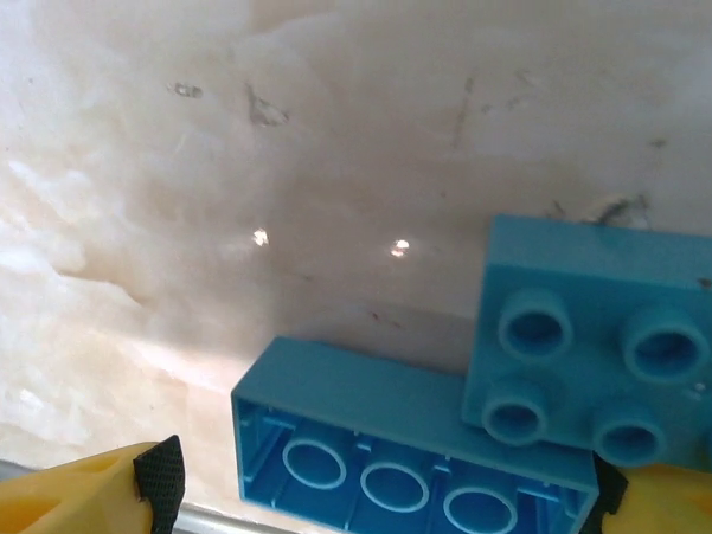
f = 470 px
Question: Scanning the image like a line of Arabic text, which would you come to first, the upturned blue brick at (393, 468) or the studded blue brick at (607, 296)?
Answer: The studded blue brick

Question: If the image centre were the origin and the x-axis pointed left, would the studded blue brick at (607, 296)'s x value be positive or negative?
Answer: Negative

